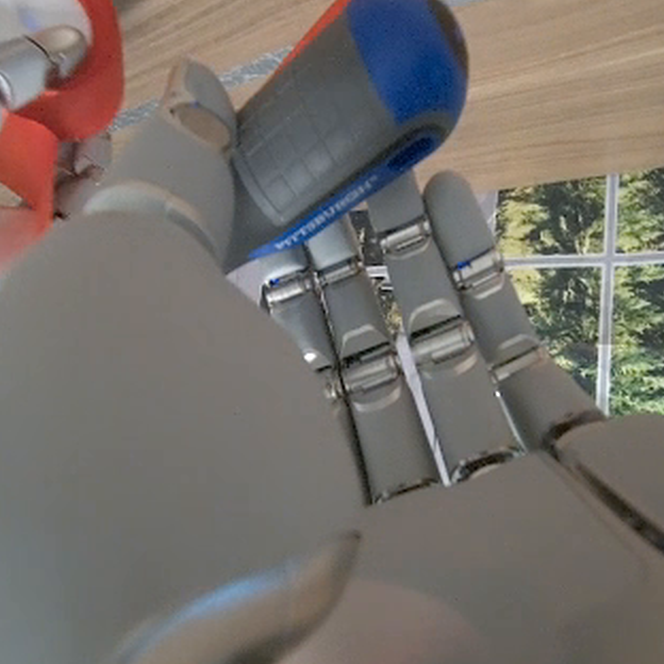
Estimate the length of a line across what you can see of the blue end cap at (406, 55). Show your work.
Actual size ≈ 2.1 cm
Endpoints: (368, 72), (460, 32)
Size in the image = √((460 − 368)² + (72 − 32)²) = 100 px
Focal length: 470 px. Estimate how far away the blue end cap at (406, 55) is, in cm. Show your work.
Distance = focal length × actual size ÷ size in the image = 470 × 2.1 ÷ 100 = 9.9 cm
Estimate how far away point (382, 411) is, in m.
0.125
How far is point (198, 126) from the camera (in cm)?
9.8
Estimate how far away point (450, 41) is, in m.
0.097
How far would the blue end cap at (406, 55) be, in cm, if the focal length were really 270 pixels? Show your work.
Distance = focal length × actual size ÷ size in the image = 270 × 2.1 ÷ 100 = 5.7 cm
